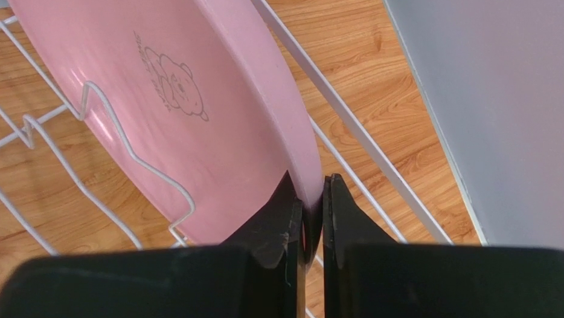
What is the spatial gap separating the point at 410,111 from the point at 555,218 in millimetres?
161

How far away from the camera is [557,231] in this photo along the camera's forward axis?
333mm

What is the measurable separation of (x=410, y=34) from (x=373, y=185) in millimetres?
180

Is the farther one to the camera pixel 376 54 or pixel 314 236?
pixel 376 54

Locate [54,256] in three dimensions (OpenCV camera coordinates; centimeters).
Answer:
(-2.0, 0.9, 3.7)

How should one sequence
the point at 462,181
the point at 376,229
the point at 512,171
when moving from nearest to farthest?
1. the point at 376,229
2. the point at 512,171
3. the point at 462,181

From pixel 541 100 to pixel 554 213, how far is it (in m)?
0.105

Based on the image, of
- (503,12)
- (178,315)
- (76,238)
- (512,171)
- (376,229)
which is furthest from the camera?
(512,171)

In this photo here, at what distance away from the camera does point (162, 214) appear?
25.3cm

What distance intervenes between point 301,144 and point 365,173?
23.7 cm

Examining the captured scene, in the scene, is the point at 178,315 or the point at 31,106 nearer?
the point at 178,315

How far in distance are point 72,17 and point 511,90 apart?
0.333 m

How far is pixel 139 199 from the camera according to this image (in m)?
0.271

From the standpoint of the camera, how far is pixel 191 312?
0.108ft

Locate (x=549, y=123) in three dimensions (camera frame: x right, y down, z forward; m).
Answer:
(0.226, -0.029, 0.306)

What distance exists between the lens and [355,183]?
32.4 cm

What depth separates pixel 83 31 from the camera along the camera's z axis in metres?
0.183

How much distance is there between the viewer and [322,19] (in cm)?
34.1

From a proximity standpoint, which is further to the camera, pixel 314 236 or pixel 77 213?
pixel 77 213

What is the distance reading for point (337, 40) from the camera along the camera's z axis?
343mm

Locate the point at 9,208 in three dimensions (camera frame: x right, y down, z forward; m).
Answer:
(-0.161, 0.029, 0.246)

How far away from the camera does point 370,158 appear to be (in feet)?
1.096

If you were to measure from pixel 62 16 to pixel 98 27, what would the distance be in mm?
20
